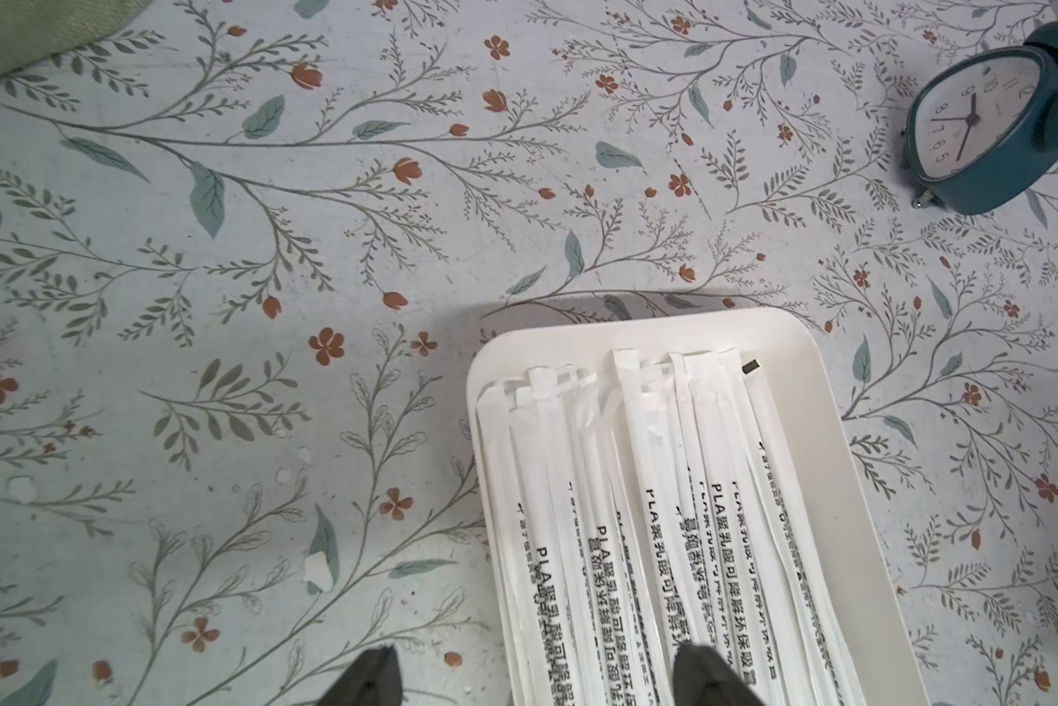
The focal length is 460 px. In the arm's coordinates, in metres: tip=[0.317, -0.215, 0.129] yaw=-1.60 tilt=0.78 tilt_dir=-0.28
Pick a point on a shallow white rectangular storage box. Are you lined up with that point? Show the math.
Shallow white rectangular storage box: pixel (762, 331)
Spot straight below the gripper: (495, 610)
Gap right in the picture ≈ 0.135 m
Gap up in the picture ≈ 0.127 m
Picture right, in the arm's axes = (cos(yaw), sin(yaw)) = (cos(-1.60), sin(-1.60)) = (-0.029, -1.000)
Picture up, in the arm's axes = (-sin(yaw), cos(yaw)) = (1.000, -0.029)
Move = gap right * picture right + gap up * picture up = 0.135 * (-0.029, -1.000) + 0.127 * (1.000, -0.029) = (0.123, -0.139) m
Goal = tip + move = (0.317, -0.215) + (0.123, -0.139) = (0.440, -0.354) m
Distance to move = sqrt(0.123^2 + (-0.139)^2) = 0.186 m
Lined up (within 0.02 m)? 0.186 >= 0.02, so no
